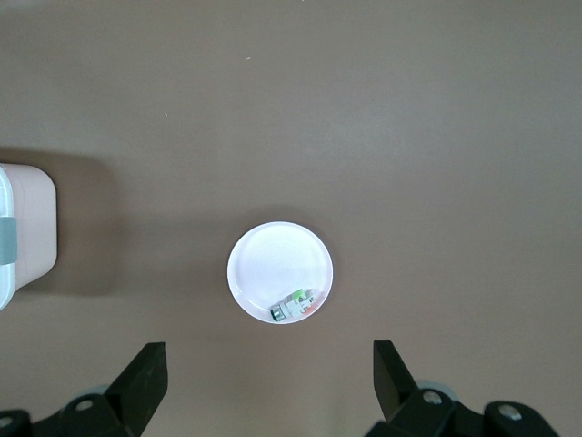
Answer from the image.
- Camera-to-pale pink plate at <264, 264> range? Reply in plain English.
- From the look of it, the pale pink plate at <264, 264> is 62.8 cm from the camera.
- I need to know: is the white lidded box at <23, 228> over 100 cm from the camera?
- no
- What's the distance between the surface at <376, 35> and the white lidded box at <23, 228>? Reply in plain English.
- The direct distance between the surface at <376, 35> and the white lidded box at <23, 228> works out to 62.0 cm.
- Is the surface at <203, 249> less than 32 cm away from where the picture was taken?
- no
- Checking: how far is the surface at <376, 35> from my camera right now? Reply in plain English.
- The camera is separated from the surface at <376, 35> by 57.3 cm.
